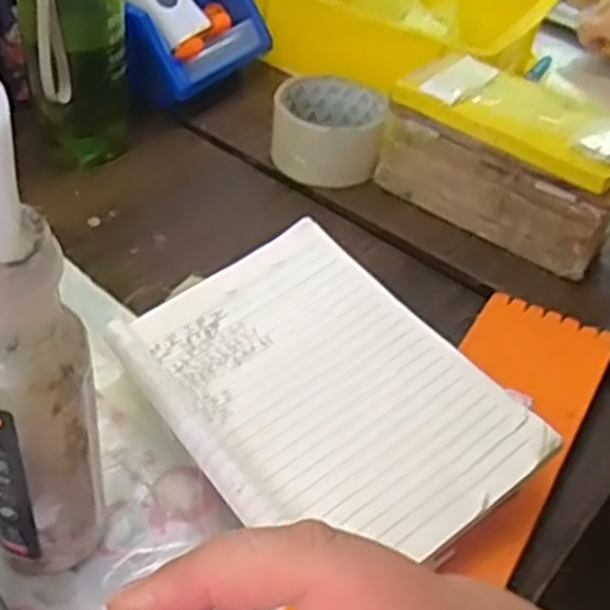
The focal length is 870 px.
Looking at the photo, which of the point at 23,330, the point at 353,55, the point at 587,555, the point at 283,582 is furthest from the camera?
the point at 587,555

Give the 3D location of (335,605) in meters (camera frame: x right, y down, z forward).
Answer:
(0.006, 0.056, 0.161)

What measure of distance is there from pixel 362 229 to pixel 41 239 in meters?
0.329

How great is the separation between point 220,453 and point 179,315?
0.094 metres

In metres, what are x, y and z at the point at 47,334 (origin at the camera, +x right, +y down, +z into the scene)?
(-0.092, 0.011, 0.311)

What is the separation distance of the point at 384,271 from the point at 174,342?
0.565 ft

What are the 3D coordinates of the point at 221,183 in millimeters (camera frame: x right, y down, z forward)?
(-60, -87, 625)

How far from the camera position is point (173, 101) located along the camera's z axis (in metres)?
0.650

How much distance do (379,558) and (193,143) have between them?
53.1 cm

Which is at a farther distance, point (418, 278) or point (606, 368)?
point (418, 278)

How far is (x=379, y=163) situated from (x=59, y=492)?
1.151ft

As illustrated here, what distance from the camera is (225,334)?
0.470 m

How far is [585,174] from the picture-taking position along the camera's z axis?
20.23 inches

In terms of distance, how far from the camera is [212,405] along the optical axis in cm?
43.1

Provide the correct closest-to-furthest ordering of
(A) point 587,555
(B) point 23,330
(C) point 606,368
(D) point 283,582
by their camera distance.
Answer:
(D) point 283,582
(B) point 23,330
(C) point 606,368
(A) point 587,555

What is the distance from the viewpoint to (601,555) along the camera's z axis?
0.943 meters

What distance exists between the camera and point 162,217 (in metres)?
0.595

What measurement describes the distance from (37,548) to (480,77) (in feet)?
1.312

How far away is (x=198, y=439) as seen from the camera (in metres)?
0.420

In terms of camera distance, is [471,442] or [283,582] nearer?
[283,582]

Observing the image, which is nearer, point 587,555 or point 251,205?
point 251,205

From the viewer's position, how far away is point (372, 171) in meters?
0.617

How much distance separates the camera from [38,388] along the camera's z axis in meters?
0.315
